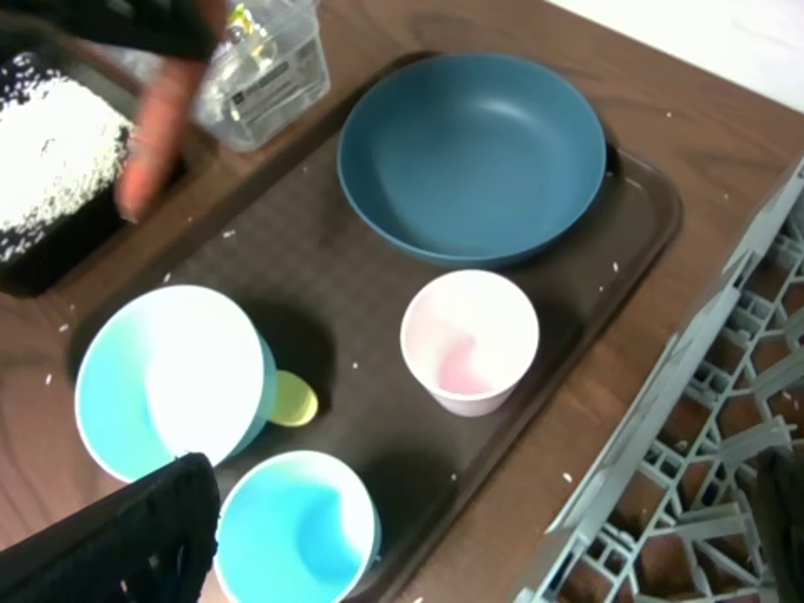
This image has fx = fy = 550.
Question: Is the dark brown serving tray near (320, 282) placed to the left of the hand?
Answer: yes

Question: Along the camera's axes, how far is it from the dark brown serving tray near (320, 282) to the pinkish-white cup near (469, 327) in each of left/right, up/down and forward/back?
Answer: right: 114 mm, down: 32 mm, back: 52 mm

